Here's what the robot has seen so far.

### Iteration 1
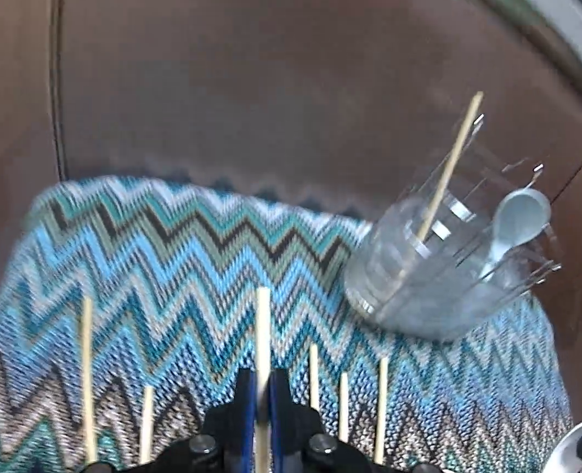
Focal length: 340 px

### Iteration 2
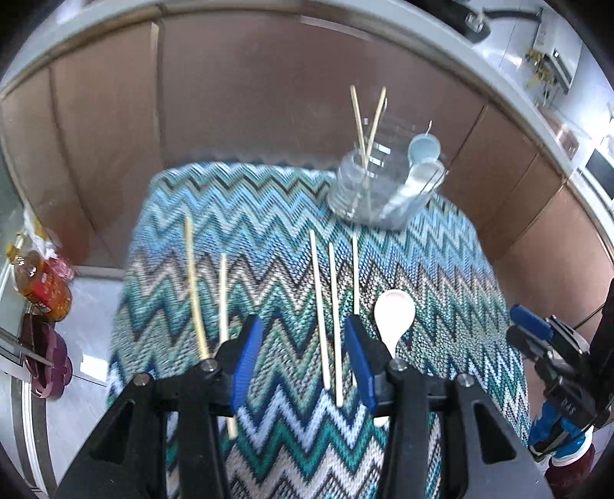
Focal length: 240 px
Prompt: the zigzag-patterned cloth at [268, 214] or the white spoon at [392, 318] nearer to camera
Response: white spoon

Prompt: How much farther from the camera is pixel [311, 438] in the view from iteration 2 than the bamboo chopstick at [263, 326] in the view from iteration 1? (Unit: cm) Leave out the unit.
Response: 4.3

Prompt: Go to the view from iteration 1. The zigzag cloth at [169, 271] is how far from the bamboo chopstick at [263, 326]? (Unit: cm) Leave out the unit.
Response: 14.0

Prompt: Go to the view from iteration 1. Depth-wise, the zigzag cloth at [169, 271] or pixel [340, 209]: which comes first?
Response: zigzag cloth at [169, 271]

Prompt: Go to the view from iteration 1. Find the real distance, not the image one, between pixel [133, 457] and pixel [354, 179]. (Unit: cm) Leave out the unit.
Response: 30.2

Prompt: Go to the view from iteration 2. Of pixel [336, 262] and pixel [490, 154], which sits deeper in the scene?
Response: pixel [490, 154]

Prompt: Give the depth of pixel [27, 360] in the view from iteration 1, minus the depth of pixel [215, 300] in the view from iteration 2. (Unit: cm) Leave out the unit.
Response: -8.3

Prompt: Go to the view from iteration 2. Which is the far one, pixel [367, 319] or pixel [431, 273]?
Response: pixel [431, 273]

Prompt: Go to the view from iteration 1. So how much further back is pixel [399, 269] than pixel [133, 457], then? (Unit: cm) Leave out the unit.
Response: 8.0

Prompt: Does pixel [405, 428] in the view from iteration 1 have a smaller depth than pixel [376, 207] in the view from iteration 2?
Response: yes

